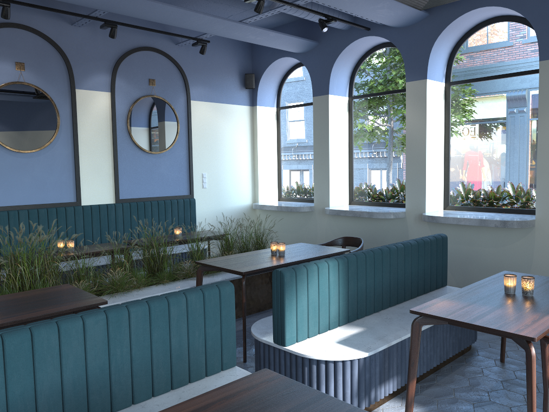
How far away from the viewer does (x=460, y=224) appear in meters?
5.82

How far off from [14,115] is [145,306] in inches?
177

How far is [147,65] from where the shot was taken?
699 centimetres

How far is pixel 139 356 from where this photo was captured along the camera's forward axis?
93.5 inches

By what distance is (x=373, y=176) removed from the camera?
728 centimetres

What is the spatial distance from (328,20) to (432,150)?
2.12 m

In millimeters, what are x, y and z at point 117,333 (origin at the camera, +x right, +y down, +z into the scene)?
(-749, 606, 2292)

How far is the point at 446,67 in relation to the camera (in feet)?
20.7

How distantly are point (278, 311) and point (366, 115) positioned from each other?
4856 mm

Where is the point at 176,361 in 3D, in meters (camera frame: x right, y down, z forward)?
(-0.52, 0.82, 2.53)

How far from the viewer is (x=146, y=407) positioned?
2.35 meters

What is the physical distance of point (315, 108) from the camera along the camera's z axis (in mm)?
7372

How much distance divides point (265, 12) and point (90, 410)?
4949mm

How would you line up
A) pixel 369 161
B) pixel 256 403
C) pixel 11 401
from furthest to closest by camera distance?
pixel 369 161, pixel 11 401, pixel 256 403

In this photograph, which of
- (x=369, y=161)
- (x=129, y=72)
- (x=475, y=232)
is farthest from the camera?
(x=369, y=161)

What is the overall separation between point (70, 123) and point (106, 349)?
15.6ft

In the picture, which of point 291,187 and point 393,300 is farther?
point 291,187

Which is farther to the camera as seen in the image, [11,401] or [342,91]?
[342,91]

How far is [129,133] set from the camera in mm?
6813

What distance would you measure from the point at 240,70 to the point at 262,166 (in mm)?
1664

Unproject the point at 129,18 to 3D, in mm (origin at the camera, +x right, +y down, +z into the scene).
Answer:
(-2036, -2642, 6765)

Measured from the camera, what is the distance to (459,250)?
19.2 ft

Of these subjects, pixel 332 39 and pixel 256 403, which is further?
pixel 332 39
